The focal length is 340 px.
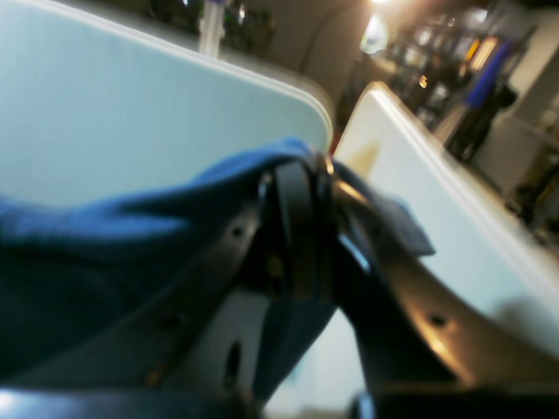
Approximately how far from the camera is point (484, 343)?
2.04 inches

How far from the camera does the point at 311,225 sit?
9.7 centimetres

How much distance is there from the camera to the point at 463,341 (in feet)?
0.172

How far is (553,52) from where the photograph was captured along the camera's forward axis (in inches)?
137.56

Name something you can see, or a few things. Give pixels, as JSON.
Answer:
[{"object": "t-shirt", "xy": [35, 242]}]

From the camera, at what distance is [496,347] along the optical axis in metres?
0.051
